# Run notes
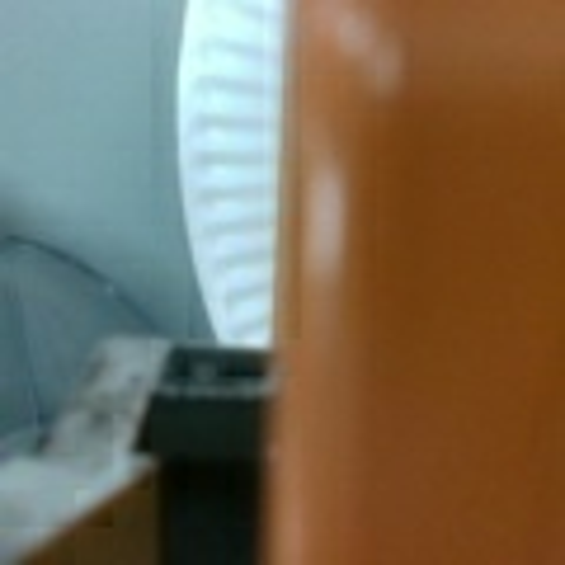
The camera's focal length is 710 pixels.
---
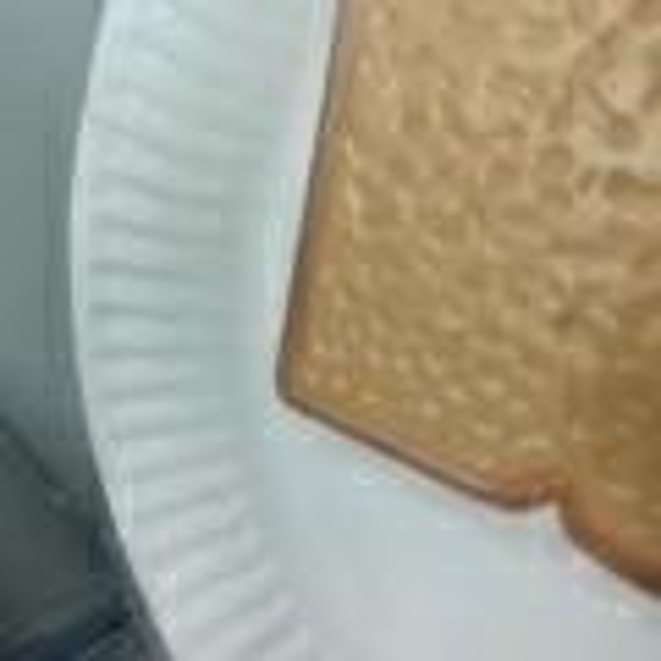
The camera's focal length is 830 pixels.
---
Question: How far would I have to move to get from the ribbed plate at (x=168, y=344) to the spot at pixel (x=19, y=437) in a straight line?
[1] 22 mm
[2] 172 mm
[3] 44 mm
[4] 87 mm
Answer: [4] 87 mm

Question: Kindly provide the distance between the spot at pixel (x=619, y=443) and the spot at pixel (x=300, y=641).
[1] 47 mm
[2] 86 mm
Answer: [2] 86 mm

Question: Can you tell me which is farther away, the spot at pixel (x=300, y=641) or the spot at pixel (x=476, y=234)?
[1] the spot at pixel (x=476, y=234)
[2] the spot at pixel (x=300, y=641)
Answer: [2] the spot at pixel (x=300, y=641)

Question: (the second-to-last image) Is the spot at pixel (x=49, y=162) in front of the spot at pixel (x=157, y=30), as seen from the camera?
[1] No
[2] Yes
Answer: [1] No

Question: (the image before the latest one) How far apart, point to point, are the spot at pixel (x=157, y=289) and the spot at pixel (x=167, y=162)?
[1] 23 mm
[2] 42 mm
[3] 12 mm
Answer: [2] 42 mm

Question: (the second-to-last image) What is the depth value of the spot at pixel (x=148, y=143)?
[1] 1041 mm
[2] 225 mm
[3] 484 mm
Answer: [2] 225 mm

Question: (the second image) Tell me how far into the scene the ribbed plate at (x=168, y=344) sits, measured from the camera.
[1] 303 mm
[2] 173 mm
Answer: [2] 173 mm

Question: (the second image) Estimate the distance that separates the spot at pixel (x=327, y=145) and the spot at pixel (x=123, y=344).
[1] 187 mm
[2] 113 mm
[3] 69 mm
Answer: [3] 69 mm

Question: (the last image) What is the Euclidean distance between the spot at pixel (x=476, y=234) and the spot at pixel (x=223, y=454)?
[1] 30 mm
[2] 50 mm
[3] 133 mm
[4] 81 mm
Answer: [4] 81 mm

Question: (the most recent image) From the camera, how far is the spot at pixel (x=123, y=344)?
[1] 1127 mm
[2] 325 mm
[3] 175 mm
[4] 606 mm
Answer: [3] 175 mm

